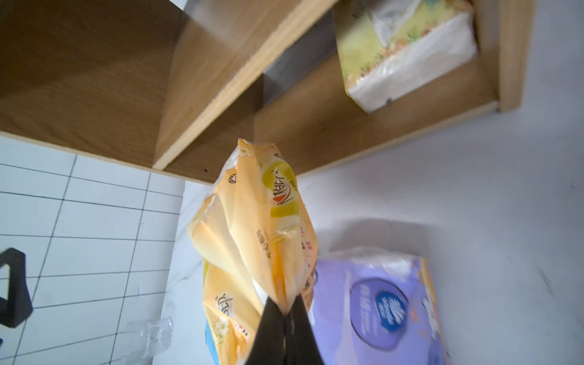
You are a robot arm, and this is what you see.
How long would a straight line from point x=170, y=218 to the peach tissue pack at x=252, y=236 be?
0.702 m

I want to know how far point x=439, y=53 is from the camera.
0.160 m

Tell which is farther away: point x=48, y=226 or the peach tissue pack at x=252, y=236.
Point x=48, y=226

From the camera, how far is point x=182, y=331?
0.483 m

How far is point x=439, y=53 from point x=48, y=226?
0.790 m

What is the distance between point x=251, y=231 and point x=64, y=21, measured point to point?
0.318 m

